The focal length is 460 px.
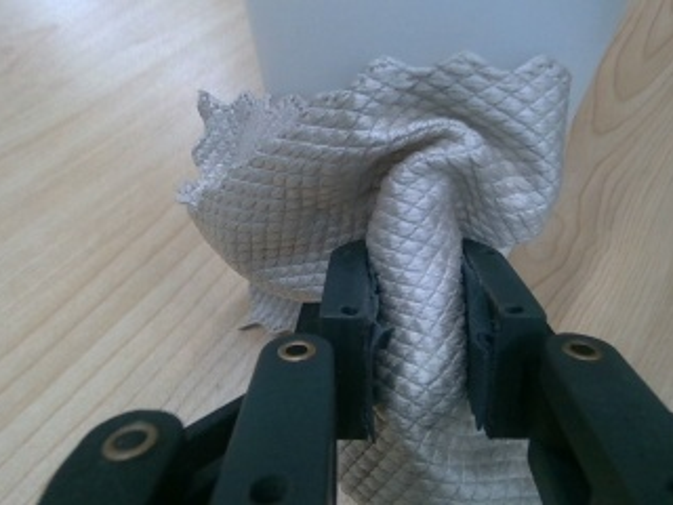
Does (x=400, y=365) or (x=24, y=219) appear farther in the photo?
(x=24, y=219)

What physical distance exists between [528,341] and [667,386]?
111 millimetres

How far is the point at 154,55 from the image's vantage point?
0.244m

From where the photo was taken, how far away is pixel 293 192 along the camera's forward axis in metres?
0.095

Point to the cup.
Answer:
(425, 32)

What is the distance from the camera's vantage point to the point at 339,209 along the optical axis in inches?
3.81

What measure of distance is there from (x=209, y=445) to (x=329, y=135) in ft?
0.185

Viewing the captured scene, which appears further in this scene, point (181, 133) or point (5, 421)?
point (181, 133)

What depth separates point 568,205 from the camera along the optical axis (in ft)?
0.583

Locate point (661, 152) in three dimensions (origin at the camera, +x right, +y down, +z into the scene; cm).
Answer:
(14.3, -4.4, 19.0)

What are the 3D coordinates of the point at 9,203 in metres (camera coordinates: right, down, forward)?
(-0.135, -0.020, 0.196)

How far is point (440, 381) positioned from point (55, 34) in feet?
0.935

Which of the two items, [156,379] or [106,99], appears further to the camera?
[106,99]

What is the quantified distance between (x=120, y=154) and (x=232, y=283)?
3.42 inches

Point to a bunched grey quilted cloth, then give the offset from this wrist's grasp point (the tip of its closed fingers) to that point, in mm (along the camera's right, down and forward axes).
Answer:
(394, 190), offset (-6, -19, -27)

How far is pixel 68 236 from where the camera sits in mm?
186

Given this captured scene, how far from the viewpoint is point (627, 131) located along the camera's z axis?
0.647ft

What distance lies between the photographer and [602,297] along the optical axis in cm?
15.6

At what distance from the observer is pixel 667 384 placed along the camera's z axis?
0.140 m
